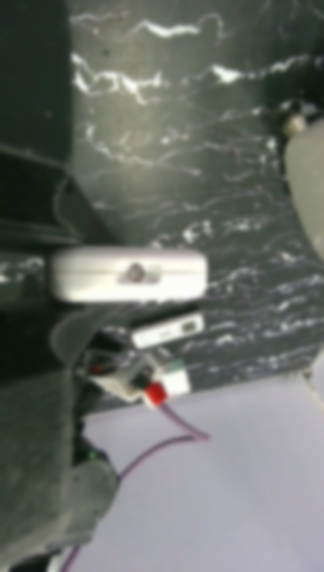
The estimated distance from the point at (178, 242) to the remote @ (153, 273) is 33 cm.
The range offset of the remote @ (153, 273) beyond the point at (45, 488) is 6 cm.
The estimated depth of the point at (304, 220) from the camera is 39 cm.
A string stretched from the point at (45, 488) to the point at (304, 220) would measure 43 cm.
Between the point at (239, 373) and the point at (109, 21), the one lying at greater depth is the point at (239, 373).
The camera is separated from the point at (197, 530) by 64 cm.
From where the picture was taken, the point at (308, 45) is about 28 cm away.
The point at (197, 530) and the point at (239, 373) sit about 36 cm from each other.
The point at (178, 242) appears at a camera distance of 42 cm.
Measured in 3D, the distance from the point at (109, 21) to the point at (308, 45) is 19 cm.
